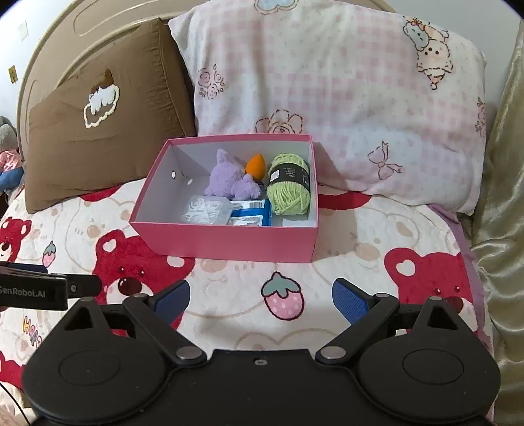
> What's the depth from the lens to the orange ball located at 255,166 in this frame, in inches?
I'd estimate 17.5 inches.
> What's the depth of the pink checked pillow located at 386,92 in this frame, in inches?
I'd estimate 13.2 inches.
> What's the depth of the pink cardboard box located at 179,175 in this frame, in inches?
I'd estimate 19.8 inches.
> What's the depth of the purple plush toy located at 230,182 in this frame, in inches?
I'd estimate 17.0 inches.
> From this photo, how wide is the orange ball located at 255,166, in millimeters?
It measures about 40 millimeters.
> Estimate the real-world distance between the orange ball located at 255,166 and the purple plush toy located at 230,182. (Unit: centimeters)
It comes to 5.7 centimeters.
